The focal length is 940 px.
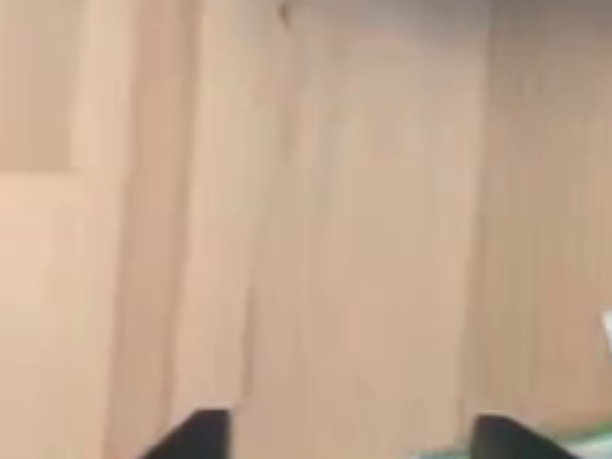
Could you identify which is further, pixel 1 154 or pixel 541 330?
pixel 1 154

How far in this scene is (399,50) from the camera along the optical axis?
0.956ft

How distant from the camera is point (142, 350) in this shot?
1.023 feet

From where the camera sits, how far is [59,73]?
32.6 centimetres

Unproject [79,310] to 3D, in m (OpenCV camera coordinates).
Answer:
(-0.078, 0.028, 0.320)

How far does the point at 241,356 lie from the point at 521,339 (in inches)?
3.42

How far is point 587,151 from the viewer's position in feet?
0.892

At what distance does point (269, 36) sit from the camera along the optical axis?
0.999 ft

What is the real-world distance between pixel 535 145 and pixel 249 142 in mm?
88

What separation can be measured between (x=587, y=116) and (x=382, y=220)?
65mm

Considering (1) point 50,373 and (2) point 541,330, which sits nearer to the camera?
(2) point 541,330

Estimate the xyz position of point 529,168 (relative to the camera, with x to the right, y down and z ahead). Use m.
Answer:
(0.064, -0.017, 0.276)

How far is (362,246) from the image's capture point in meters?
0.289

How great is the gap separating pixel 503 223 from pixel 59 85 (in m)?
0.158

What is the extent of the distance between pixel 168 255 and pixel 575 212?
5.02 inches

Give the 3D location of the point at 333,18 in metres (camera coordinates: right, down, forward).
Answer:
(0.008, -0.065, 0.299)

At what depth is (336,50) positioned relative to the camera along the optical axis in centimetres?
29.7

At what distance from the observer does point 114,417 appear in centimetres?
31.3

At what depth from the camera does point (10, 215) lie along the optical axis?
0.328 m

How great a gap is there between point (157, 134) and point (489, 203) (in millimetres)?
111
